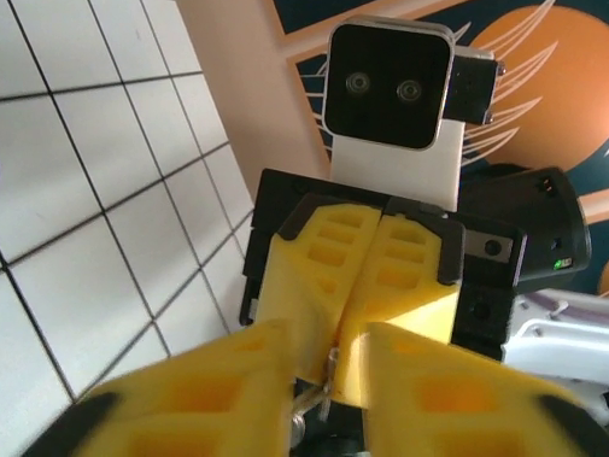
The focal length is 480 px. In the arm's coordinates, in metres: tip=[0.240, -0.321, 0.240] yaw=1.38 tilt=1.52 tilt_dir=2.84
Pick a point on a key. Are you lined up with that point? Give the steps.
Key: at (327, 391)
Going straight down, the gripper lands: left of the image
Error right in the image ≈ 0.013 m
Error up in the image ≈ -0.003 m
Image right, in the arm's axes = (cos(yaw), sin(yaw)) = (cos(1.38), sin(1.38)) = (0.190, 0.982)
Image up, in the arm's axes = (-sin(yaw), cos(yaw)) = (-0.982, 0.190)
Move = error right × image right + error up × image up = 0.013 × (0.190, 0.982) + (-0.003) × (-0.982, 0.190) = (0.005, 0.012) m
New position = tip + move = (0.240, -0.321) + (0.005, 0.012) = (0.245, -0.309) m
Length of the move = √(0.005² + 0.012²) = 0.013 m
Lined up (within 0.02 m)? 0.013 < 0.02, so yes
